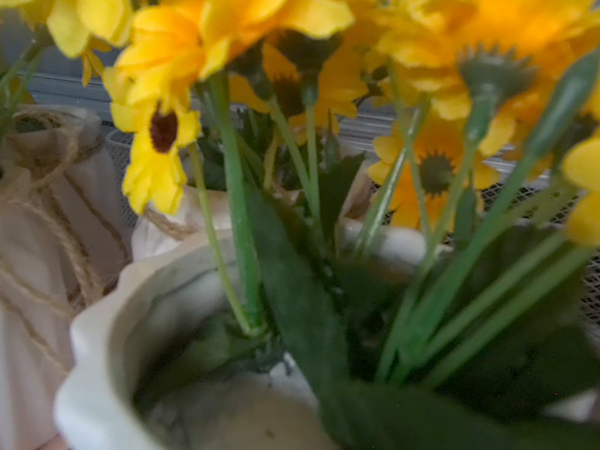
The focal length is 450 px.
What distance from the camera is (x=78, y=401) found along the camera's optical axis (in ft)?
0.23

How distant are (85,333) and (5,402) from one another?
0.08 m

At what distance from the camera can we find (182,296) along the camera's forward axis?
96 mm

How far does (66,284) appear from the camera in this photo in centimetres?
15.1

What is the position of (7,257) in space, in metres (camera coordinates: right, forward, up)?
(-0.082, 0.130, -0.008)

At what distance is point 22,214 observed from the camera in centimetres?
13.6

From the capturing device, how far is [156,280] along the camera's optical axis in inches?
3.64

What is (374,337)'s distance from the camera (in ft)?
0.28

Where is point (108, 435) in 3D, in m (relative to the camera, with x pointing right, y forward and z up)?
(-0.026, 0.063, -0.027)

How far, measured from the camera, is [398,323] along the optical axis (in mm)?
83

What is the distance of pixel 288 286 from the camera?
8.4 cm

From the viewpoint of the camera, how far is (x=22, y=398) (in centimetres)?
14.1

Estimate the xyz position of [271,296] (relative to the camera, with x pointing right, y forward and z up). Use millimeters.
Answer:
(-5, 87, -13)
